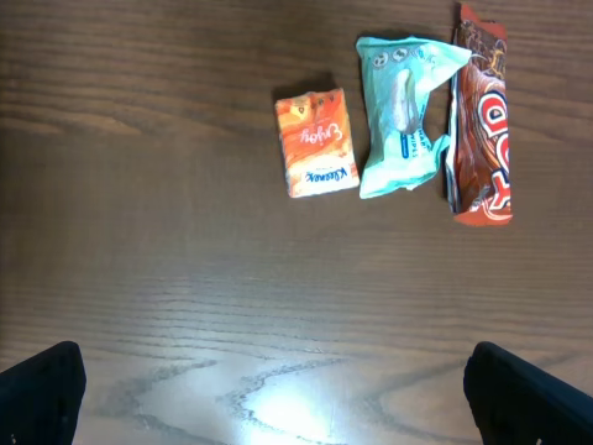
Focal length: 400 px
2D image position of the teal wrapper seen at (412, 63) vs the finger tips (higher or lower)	higher
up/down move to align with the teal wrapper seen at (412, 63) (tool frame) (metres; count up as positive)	0.049
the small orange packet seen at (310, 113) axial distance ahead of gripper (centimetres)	23.0
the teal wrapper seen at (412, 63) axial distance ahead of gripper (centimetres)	23.4
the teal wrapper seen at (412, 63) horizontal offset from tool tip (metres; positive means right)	0.098
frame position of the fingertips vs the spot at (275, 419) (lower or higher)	higher
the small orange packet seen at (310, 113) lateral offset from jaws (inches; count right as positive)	1.1
